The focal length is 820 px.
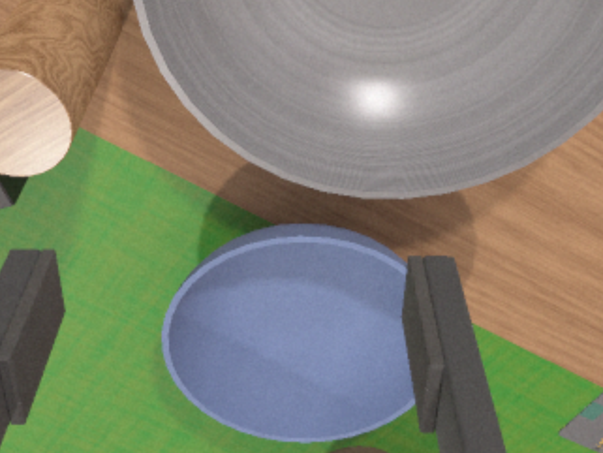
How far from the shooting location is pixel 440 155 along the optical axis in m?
0.319

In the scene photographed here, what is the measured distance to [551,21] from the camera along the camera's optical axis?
304 mm

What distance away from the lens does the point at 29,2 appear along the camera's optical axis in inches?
11.10

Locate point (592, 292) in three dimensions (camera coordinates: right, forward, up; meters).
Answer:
(0.141, 0.408, -0.031)

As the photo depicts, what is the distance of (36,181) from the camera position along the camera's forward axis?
36.9cm

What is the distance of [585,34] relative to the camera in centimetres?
29.6

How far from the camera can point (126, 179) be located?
0.368 meters

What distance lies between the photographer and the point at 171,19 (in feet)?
0.928

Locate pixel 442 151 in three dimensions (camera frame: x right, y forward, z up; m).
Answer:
(0.054, 0.319, 0.029)

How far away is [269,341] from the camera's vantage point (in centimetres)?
42.1
